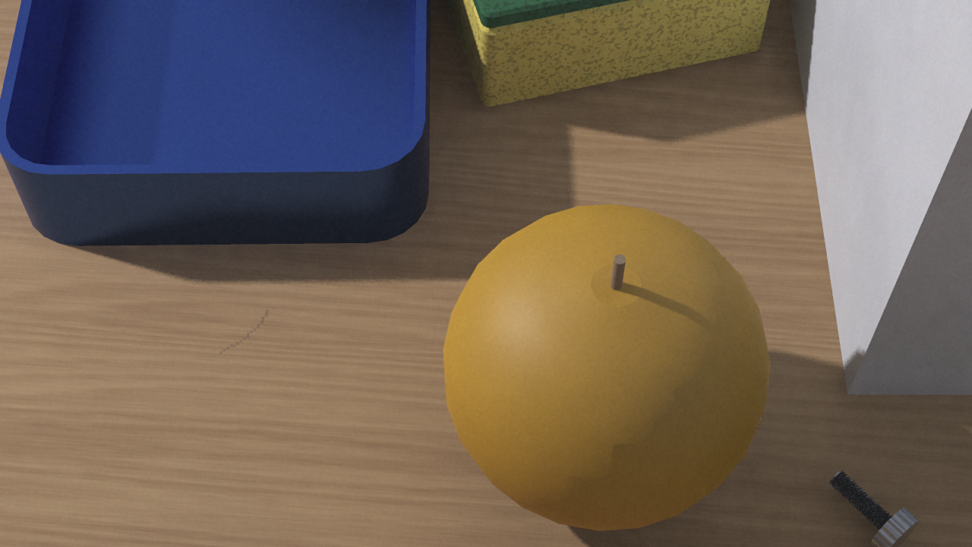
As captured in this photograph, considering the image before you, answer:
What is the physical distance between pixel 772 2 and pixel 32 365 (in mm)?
246

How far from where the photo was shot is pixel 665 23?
42.4 cm

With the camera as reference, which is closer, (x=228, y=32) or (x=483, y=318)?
(x=483, y=318)

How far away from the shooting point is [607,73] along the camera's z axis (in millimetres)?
435

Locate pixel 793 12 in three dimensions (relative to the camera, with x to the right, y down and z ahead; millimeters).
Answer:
(95, -80, 453)

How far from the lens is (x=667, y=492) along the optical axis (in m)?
0.32

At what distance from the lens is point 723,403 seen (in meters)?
0.32

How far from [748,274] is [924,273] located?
0.07m

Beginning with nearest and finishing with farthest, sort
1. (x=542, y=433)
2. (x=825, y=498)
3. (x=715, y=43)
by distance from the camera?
(x=542, y=433), (x=825, y=498), (x=715, y=43)

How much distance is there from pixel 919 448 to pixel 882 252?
0.06 metres

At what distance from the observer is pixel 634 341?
31.2 centimetres

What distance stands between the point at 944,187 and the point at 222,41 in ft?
0.75

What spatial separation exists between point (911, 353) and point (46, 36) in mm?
258

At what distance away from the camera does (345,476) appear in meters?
0.37

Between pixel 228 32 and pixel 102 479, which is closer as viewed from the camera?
pixel 102 479

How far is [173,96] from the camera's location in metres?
0.43

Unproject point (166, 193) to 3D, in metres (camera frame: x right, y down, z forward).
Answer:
(-0.084, -0.021, 0.389)

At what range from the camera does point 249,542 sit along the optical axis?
36.1 cm

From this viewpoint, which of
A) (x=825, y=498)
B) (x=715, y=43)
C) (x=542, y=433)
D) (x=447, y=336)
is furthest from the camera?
(x=715, y=43)

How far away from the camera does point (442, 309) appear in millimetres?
398

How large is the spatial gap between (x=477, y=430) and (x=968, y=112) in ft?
0.41

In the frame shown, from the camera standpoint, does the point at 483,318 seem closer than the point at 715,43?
Yes

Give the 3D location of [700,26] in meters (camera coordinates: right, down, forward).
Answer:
(0.062, -0.072, 0.429)
